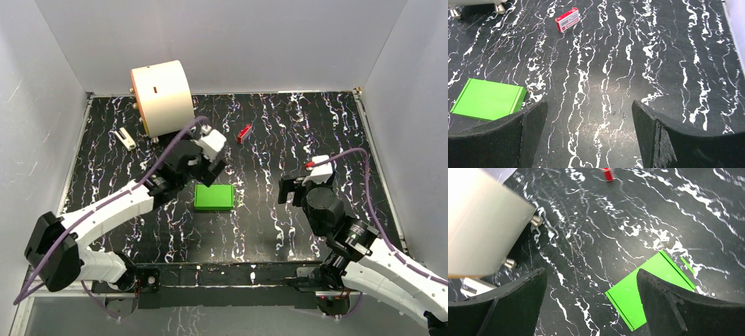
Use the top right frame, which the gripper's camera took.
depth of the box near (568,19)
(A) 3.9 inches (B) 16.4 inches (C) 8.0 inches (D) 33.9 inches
B
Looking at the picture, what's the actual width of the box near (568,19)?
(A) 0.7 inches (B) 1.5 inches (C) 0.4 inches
B
